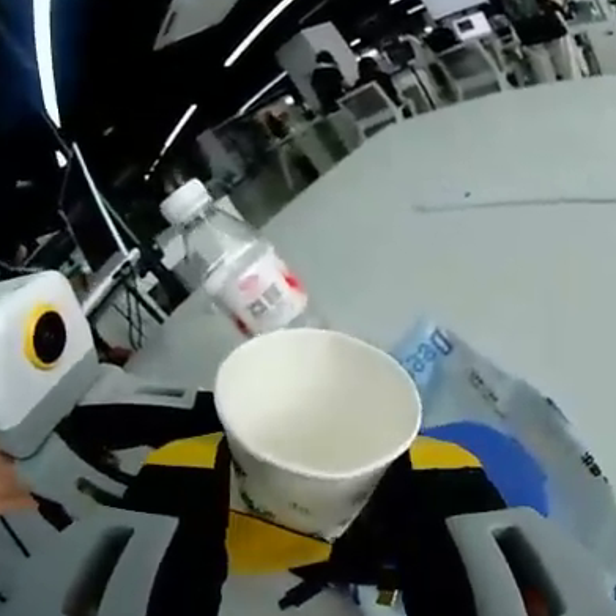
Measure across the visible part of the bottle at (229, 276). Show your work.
Physical span ≈ 5.3 cm
Endpoints: (211, 298), (264, 238)
Span in the image = sqrt((264 - 211)^2 + (298 - 238)^2) = 80 px
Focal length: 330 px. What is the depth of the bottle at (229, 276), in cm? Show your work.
Depth = focal length * physical span / span in the image = 330 * 5.3 / 80 = 21.9 cm
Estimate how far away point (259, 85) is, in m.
4.306
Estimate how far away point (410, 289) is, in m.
0.287
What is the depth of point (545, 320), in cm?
17.5
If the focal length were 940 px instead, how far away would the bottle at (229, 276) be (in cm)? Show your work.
Depth = focal length * physical span / span in the image = 940 * 5.3 / 80 = 62.3 cm
